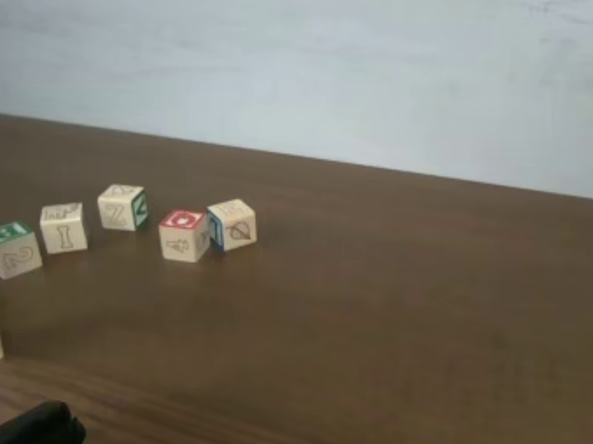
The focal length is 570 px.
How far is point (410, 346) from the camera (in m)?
0.381
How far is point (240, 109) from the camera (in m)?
0.666
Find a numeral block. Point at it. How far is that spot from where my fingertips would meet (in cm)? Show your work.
Where the fingertips would meet: pixel (347, 433), depth ≈ 9.5 cm
Numeral block: pixel (9, 242), depth ≈ 42.3 cm
Forward = object depth - fingertip depth = 42.3 - 9.5 = 32.8 cm
Right of the fingertips ≈ -25.4 cm
Down from the fingertips ≈ -2.2 cm
Distance = sqrt(forward^2 + right^2 + down^2) = sqrt(32.8^2 + (-25.4)^2 + (-2.2)^2) = 41.5 cm
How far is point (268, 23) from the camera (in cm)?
61.0
